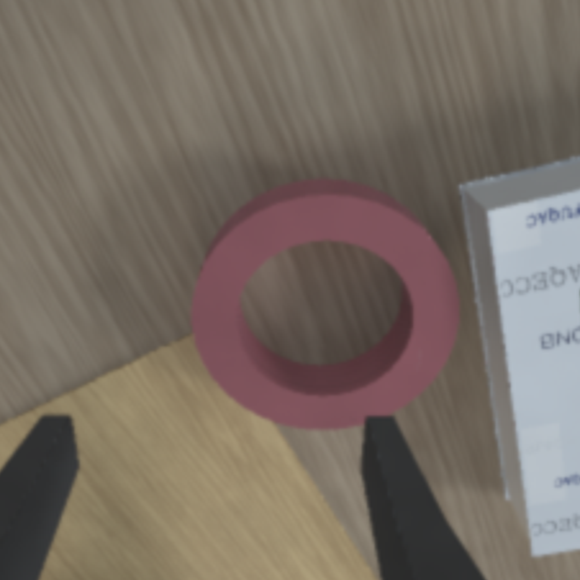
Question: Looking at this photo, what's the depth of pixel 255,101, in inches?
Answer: Roughly 8.8 in from the viewpoint.

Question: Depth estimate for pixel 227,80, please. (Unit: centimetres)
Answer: Looks like 21.9 cm.

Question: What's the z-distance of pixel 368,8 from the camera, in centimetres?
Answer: Looks like 20.8 cm.

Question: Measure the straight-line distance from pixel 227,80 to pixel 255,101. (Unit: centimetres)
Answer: Approximately 1.4 cm.

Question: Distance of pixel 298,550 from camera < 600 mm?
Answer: yes

